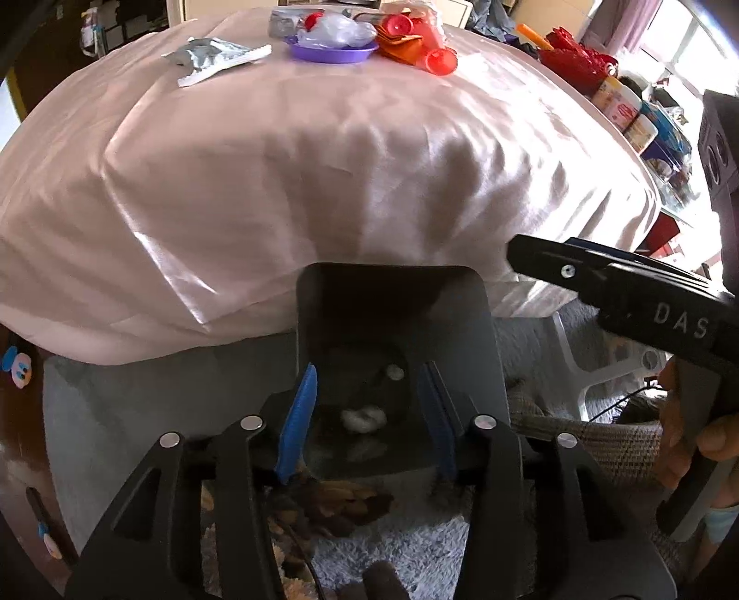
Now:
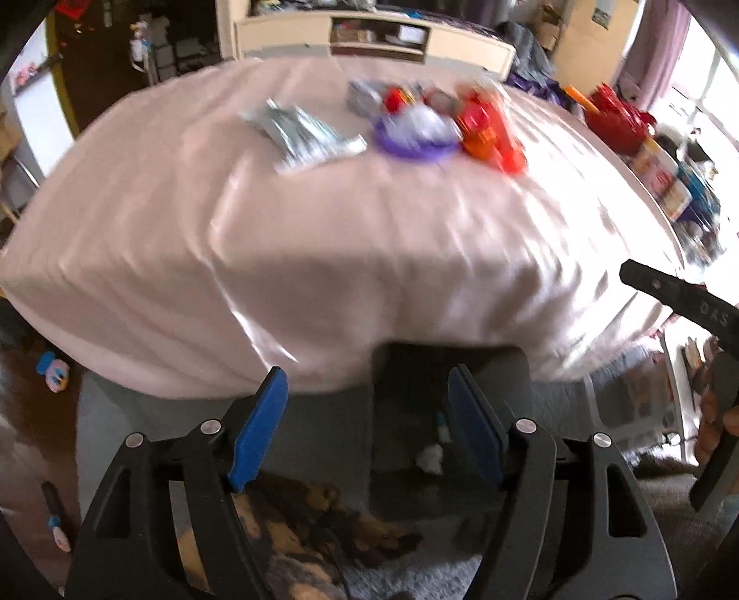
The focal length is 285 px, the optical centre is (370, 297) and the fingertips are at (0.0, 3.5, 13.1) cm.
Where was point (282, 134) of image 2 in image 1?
[192, 56]
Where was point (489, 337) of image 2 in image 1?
[433, 254]
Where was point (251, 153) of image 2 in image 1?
[162, 79]
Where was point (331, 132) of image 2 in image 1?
[240, 48]
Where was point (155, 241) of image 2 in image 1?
[64, 168]
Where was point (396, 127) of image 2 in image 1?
[309, 37]
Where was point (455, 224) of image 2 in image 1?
[361, 101]
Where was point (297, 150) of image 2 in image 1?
[202, 65]
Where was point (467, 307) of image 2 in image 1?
[393, 205]
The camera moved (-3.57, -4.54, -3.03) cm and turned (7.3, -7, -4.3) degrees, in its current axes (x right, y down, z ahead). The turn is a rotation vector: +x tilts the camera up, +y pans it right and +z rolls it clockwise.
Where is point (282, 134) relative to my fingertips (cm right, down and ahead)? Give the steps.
Same point in image 1: (192, 56)
Lens distortion: too large to triangulate
Depth by eye ≈ 19.1 cm
Right of the camera ≈ -6.9 cm
Down from the camera ≈ -12.9 cm
From the fingertips = (right, down, depth) - fingertips = (-6.9, -12.9, 19.1) - (0.0, 3.5, 13.1) = (-6.9, -16.4, 6.0) cm
Between the fingers? no
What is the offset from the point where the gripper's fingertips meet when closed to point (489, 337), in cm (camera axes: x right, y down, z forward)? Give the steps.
Same point in image 1: (433, 254)
Lens distortion: too large to triangulate
Depth by eye ≈ 28.6 cm
Right of the camera ≈ 12.8 cm
Down from the camera ≈ 4.3 cm
From the fingertips = (right, down, depth) - fingertips = (12.8, 4.3, 28.6) - (0.0, 3.5, 13.1) = (12.8, 0.8, 15.5) cm
Between the fingers? no
